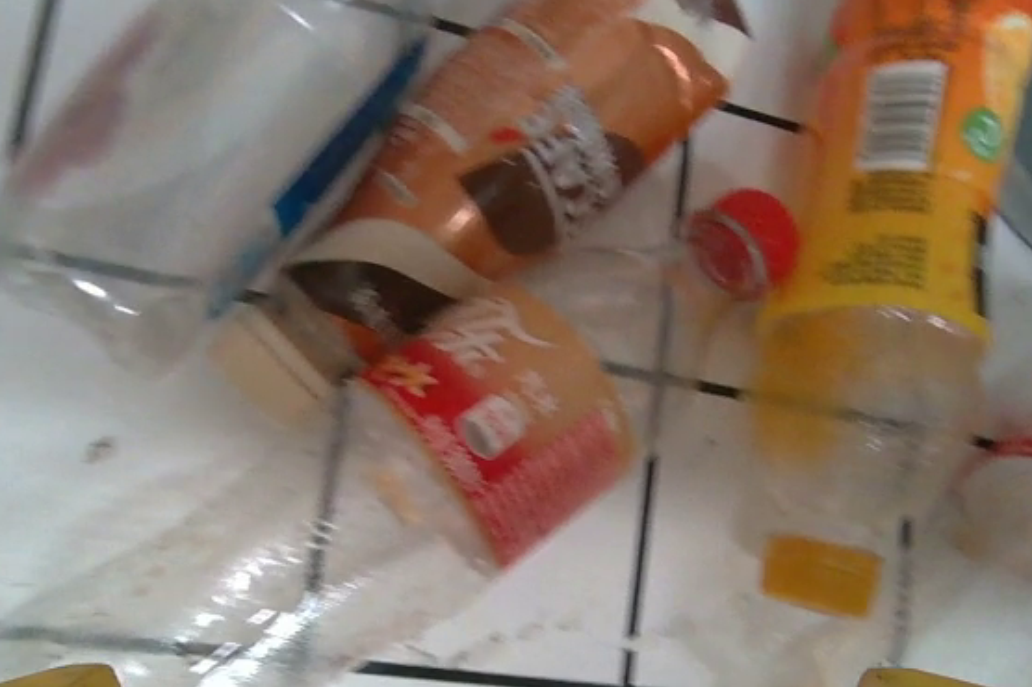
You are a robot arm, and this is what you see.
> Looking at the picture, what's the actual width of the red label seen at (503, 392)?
43 mm
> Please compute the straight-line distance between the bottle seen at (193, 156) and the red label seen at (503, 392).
92 mm
